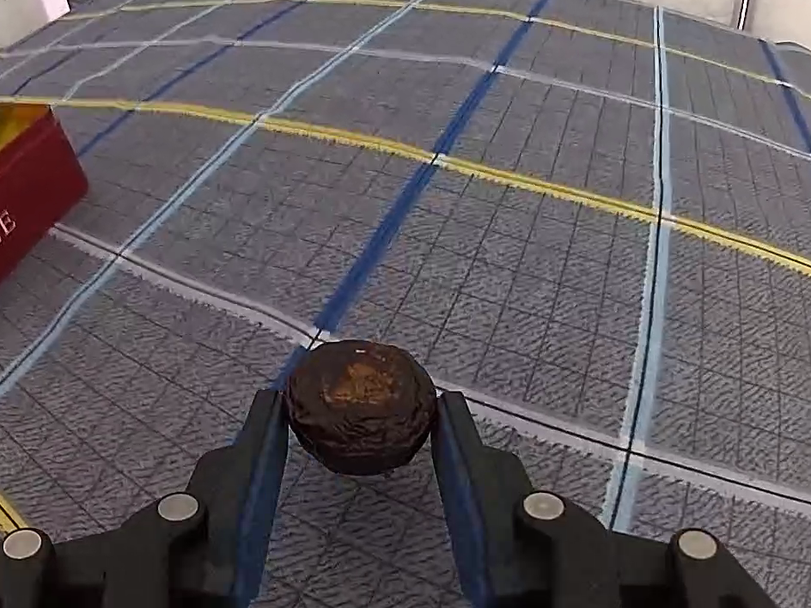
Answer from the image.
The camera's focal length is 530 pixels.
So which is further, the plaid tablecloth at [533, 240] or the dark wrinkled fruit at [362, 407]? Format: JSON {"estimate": "plaid tablecloth"}
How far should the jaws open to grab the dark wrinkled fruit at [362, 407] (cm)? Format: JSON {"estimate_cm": 3.3}
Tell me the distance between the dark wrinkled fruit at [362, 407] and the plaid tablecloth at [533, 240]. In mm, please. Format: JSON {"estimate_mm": 112}
